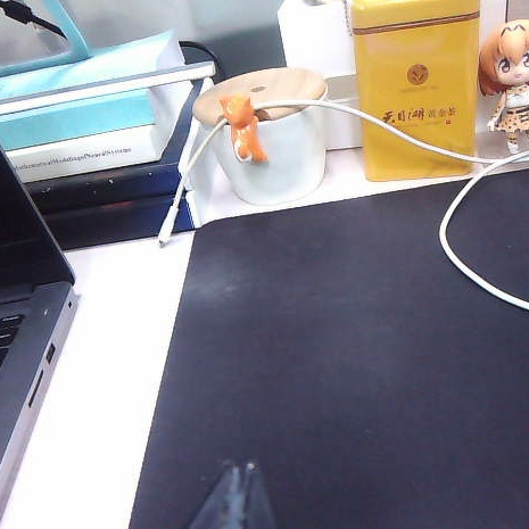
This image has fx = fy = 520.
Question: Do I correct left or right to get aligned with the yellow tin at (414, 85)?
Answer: Right

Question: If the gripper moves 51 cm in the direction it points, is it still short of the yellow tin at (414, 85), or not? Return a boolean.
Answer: False

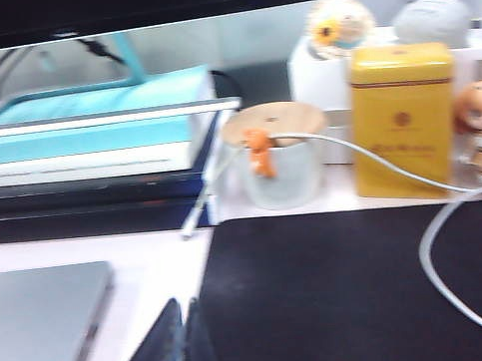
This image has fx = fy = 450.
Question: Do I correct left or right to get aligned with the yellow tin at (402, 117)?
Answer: Right

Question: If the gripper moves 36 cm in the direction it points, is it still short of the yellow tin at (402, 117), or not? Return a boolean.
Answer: False

